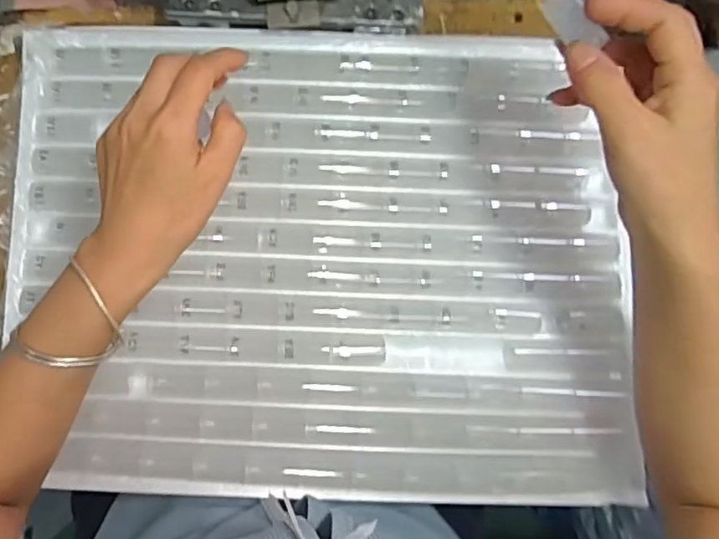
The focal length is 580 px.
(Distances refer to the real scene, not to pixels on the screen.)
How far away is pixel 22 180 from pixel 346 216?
0.245 metres

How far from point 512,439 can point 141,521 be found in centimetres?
28.0

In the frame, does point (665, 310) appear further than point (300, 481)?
No

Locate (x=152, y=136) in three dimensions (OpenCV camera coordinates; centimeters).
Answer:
(-10.4, -6.6, 27.3)

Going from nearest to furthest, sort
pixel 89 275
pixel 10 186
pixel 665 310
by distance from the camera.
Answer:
pixel 89 275
pixel 665 310
pixel 10 186

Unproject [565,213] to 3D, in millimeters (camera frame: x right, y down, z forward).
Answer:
(149, -44, 465)

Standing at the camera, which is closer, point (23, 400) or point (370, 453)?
point (23, 400)

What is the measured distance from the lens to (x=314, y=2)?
1.395ft

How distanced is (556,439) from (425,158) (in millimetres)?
220

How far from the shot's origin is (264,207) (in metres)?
0.421

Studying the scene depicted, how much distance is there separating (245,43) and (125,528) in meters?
0.388

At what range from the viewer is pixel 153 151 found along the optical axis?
27.4cm

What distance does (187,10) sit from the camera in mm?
416

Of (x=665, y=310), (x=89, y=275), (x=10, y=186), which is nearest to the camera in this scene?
(x=89, y=275)

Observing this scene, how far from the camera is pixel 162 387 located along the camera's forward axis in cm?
40.3

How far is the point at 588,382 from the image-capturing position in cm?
45.9

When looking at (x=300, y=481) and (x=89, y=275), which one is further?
(x=300, y=481)

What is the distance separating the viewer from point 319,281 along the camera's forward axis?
0.427 meters

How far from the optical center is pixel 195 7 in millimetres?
416

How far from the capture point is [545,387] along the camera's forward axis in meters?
0.453

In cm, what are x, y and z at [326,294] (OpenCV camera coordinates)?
(-2.6, 1.8, 42.8)

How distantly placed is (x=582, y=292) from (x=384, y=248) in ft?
0.484

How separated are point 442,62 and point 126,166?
269 millimetres
